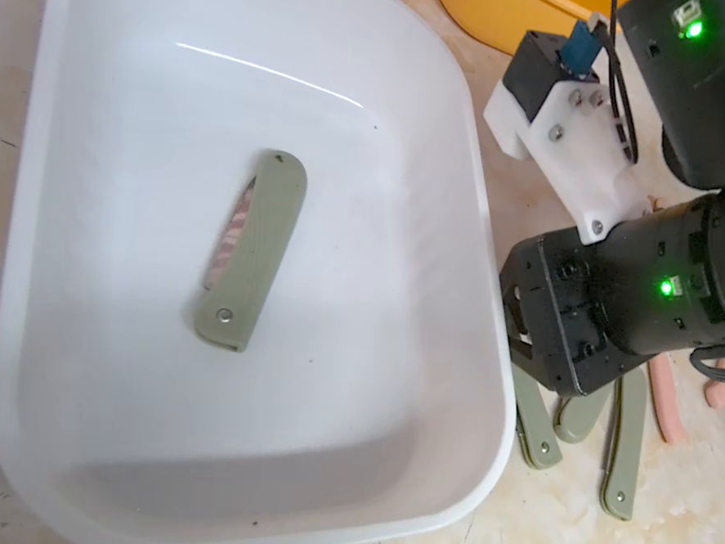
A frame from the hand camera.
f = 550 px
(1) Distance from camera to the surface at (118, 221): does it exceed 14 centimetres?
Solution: Yes.
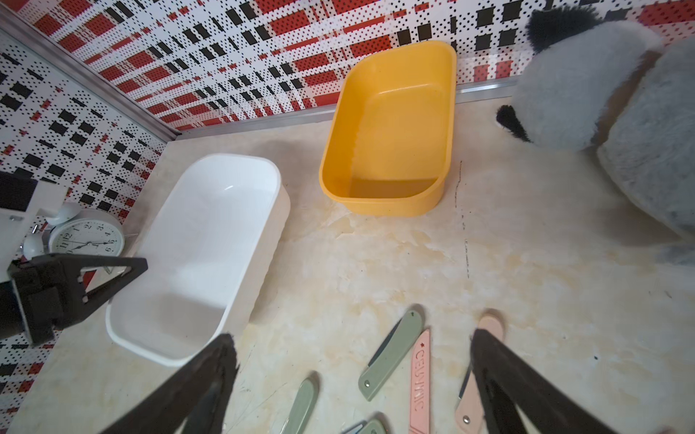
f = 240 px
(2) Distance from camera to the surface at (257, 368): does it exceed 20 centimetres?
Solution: Yes.
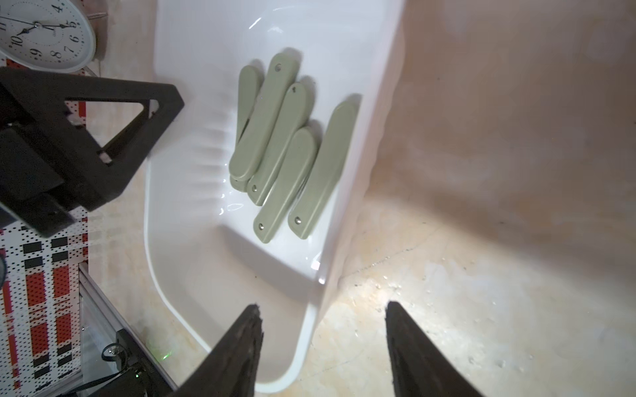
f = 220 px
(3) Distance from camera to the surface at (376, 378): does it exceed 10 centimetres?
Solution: Yes.
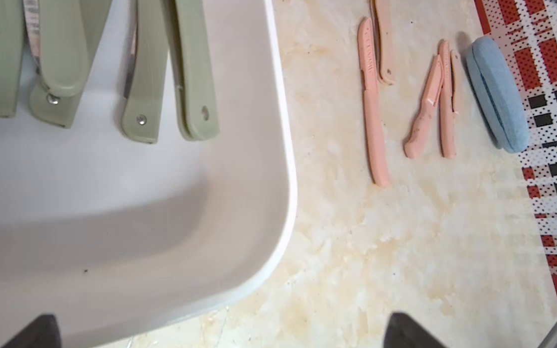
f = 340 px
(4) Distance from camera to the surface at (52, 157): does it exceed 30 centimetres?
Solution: No.
